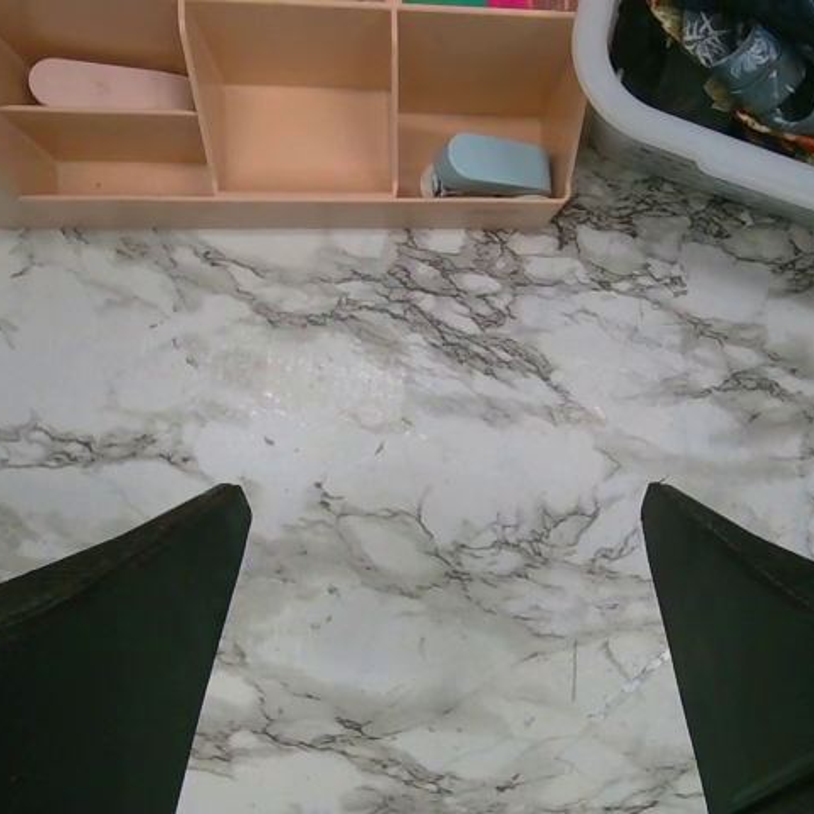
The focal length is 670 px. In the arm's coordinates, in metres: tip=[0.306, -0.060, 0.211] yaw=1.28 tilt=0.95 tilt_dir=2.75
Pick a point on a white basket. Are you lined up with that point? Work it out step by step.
White basket: at (636, 134)
Spot straight below the gripper: (405, 478)
Gap right in the image: about 0.083 m
Gap up in the image: about 0.134 m
Image right, in the arm's axes = (cos(yaw), sin(yaw)) = (cos(1.28), sin(1.28)) = (0.287, 0.958)
Image up, in the arm's axes = (-sin(yaw), cos(yaw)) = (-0.958, 0.287)
Move = gap right * image right + gap up * image up = 0.083 * (0.287, 0.958) + 0.134 * (-0.958, 0.287) = (-0.105, 0.118) m
Goal = tip + move = (0.306, -0.060) + (-0.105, 0.118) = (0.201, 0.058) m
Length of the move = sqrt((-0.105)^2 + 0.118^2) = 0.158 m
Lined up (within 0.02 m)? 0.158 >= 0.02, so no
